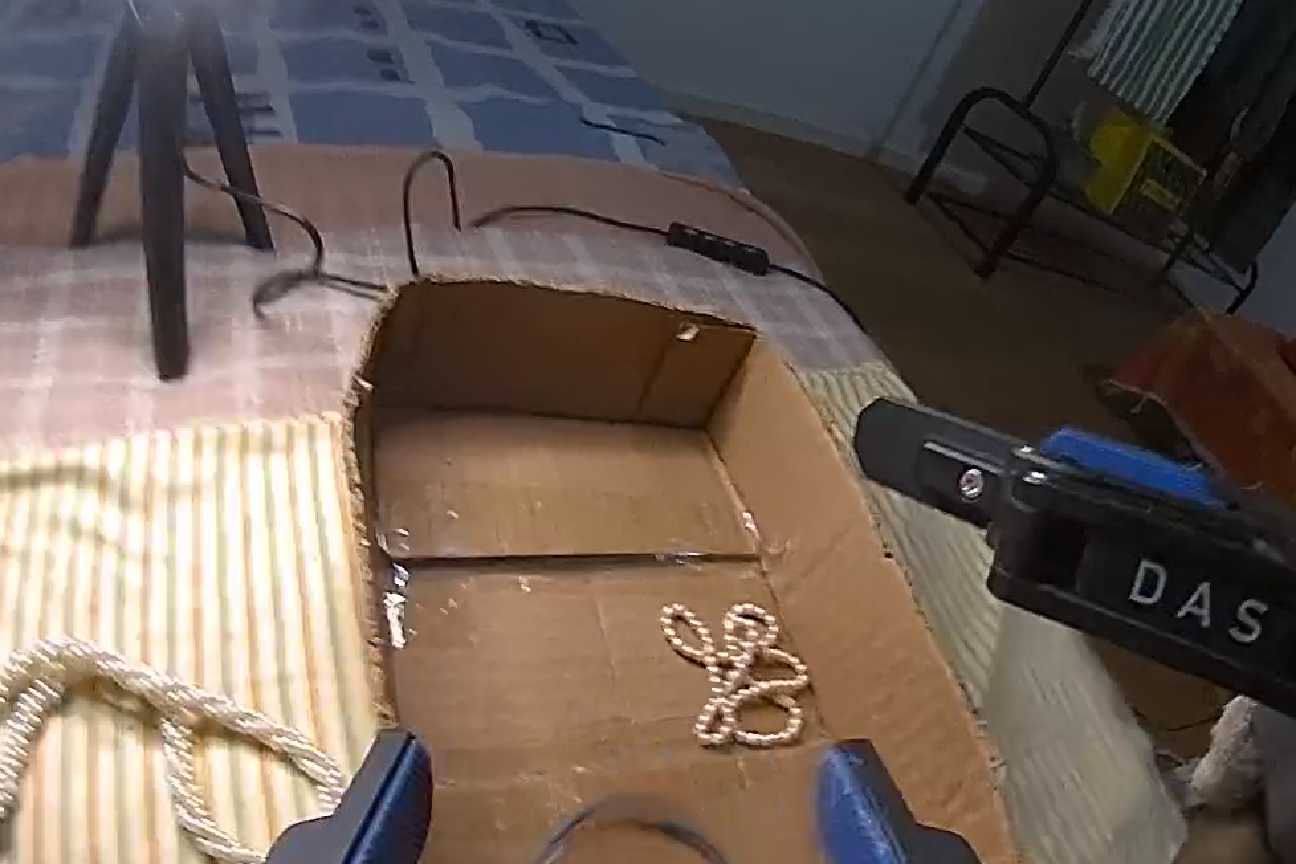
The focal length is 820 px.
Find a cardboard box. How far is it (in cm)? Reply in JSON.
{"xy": [567, 464], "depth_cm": 33.6}
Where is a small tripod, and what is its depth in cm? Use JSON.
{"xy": [170, 33], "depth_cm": 24.3}
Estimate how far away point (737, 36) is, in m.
1.613
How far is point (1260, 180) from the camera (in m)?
1.667
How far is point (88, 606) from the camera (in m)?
0.232
